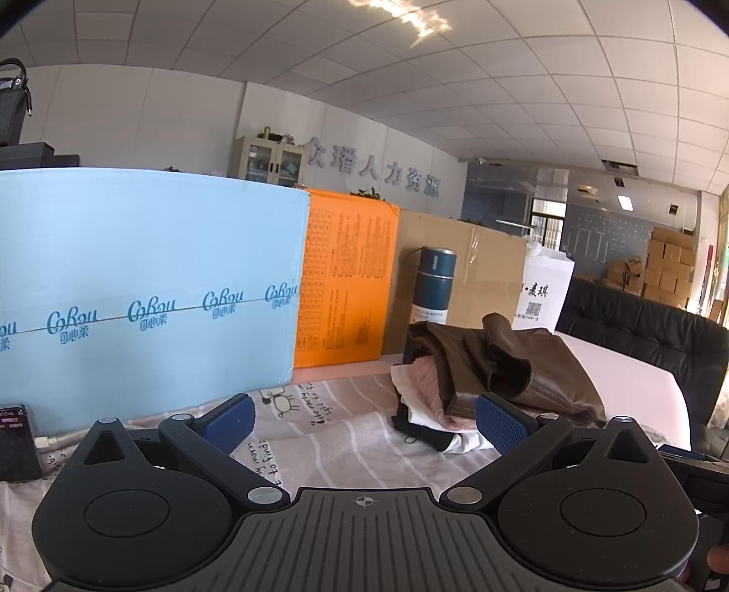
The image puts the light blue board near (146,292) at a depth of 28.0 cm.
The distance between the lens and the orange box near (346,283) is 55.4 cm.
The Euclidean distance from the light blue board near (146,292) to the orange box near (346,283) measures 33.0 cm.
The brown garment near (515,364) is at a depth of 35.3 cm.
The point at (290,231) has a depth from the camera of 41.4 cm.
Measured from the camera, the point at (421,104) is 360.2 cm away.
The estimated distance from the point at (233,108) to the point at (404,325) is 397.0 cm.
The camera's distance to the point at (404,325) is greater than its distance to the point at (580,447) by 56.6 cm.
